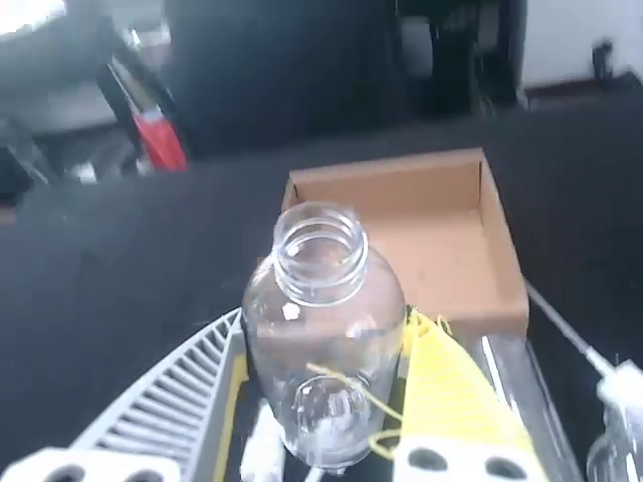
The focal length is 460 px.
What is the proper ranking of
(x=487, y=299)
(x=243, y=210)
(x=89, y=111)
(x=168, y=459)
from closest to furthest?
(x=168, y=459) → (x=487, y=299) → (x=243, y=210) → (x=89, y=111)

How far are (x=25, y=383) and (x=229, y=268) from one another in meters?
0.187

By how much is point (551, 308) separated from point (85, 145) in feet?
7.047

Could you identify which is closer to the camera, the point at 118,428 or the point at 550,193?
the point at 118,428

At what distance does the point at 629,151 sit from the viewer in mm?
393

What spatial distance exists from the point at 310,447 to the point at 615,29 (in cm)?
171.0

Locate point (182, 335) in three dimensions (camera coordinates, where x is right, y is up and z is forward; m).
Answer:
(-0.102, -0.083, 0.367)

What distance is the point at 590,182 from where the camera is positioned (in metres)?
0.379

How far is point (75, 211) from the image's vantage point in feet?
1.816

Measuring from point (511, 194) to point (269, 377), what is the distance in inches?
13.25

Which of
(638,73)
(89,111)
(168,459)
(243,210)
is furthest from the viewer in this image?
(89,111)

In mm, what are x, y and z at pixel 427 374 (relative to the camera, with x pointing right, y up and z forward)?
(26, -31, 102)

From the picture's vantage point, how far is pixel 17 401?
1.182 ft

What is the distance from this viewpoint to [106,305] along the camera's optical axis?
0.417 metres

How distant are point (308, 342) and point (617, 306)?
10.76 inches

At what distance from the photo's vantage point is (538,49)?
1501 mm

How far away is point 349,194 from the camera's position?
0.387m

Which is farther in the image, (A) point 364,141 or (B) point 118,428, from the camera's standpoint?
(A) point 364,141

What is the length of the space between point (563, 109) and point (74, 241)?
527 millimetres

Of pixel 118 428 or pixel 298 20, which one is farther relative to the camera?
pixel 298 20

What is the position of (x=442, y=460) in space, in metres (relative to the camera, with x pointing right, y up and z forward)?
(0.022, -0.037, 0.075)

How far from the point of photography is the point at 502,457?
0.248 ft

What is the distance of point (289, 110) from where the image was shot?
69.9 centimetres
